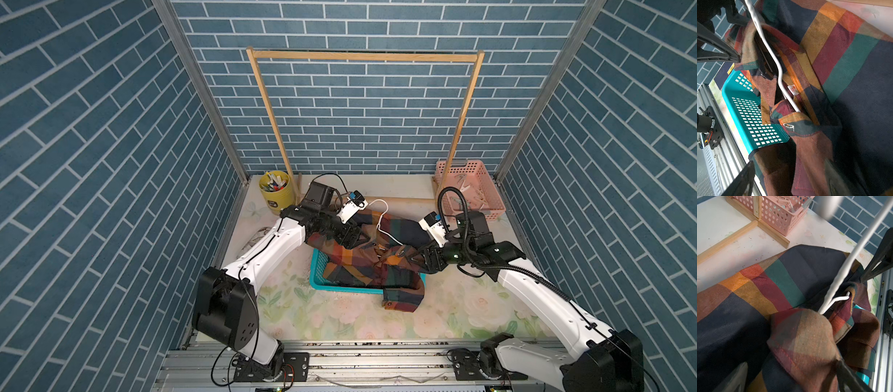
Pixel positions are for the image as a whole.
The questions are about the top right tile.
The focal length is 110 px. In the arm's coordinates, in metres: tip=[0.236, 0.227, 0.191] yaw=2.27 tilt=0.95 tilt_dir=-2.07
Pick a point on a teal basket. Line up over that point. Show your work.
Teal basket: at (750, 115)
Going straight down, the gripper lands at: (824, 156)
Offset right in the image ≈ -0.167 m
Offset up in the image ≈ 0.090 m
Image right, in the arm's axes = (cos(yaw), sin(yaw)) = (cos(2.27), sin(2.27)) = (-0.644, 0.765)
Image up, in the arm's axes = (-sin(yaw), cos(yaw)) = (-0.765, -0.644)
Move = offset right × image right + offset up × image up = -0.167 × (-0.644, 0.765) + 0.090 × (-0.765, -0.644) = (0.039, -0.186) m
New position = tip + move = (0.236, 0.227) + (0.039, -0.186) = (0.275, 0.041) m
Length of the move = √(0.039² + (-0.186)²) = 0.190 m
Lined up before the move (within 0.02 m)? 0.190 ≥ 0.02, so no
